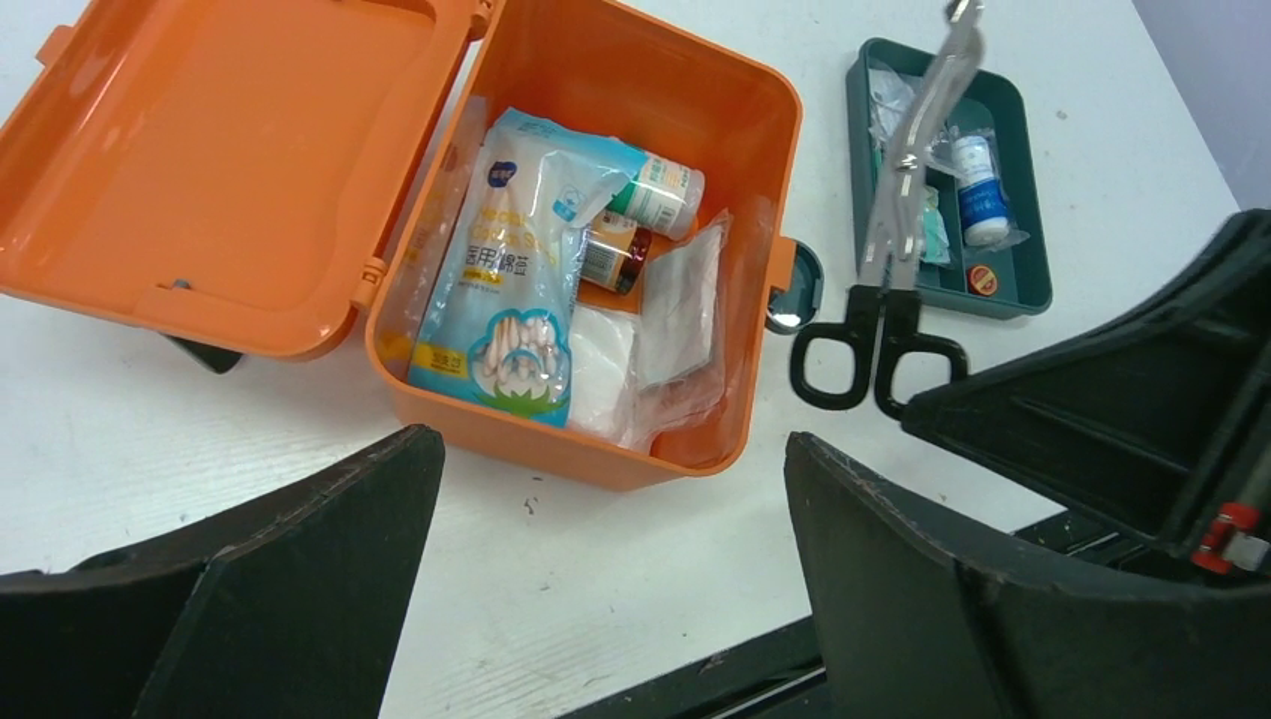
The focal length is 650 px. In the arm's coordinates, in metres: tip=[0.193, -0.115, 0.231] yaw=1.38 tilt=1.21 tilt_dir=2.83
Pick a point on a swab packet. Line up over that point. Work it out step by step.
Swab packet: pixel (516, 255)
Going straight down, the gripper lands at: (501, 516)
Gap right in the picture ≈ -0.008 m (as if seen from straight overhead; perspective puts the point's pixel right of the landing spot)
Gap up in the picture ≈ 0.129 m
Picture right, in the arm's axes = (cos(yaw), sin(yaw)) = (cos(1.38), sin(1.38)) = (0.190, 0.982)
Picture up, in the arm's axes = (-sin(yaw), cos(yaw)) = (-0.982, 0.190)
Move = gap right · picture right + gap up · picture up = -0.008 · (0.190, 0.982) + 0.129 · (-0.982, 0.190) = (-0.128, 0.017) m
Target = tip + move = (0.193, -0.115) + (-0.128, 0.017) = (0.065, -0.098) m
Distance to move = √((-0.128)² + 0.017²) = 0.129 m
Lined up already (within 0.02 m)? 0.129 ≥ 0.02, so no
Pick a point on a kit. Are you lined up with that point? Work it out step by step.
Kit: pixel (661, 105)
Going straight down, the gripper lands at: (501, 516)
Gap right in the picture ≈ 0.068 m
Gap up in the picture ≈ 0.228 m
Picture right, in the arm's axes = (cos(yaw), sin(yaw)) = (cos(1.38), sin(1.38)) = (0.190, 0.982)
Picture up, in the arm's axes = (-sin(yaw), cos(yaw)) = (-0.982, 0.190)
Move = gap right · picture right + gap up · picture up = 0.068 · (0.190, 0.982) + 0.228 · (-0.982, 0.190) = (-0.211, 0.110) m
Target = tip + move = (0.193, -0.115) + (-0.211, 0.110) = (-0.018, -0.005) m
Distance to move = √((-0.211)² + 0.110²) = 0.238 m
Lined up (within 0.02 m)? 0.238 ≥ 0.02, so no
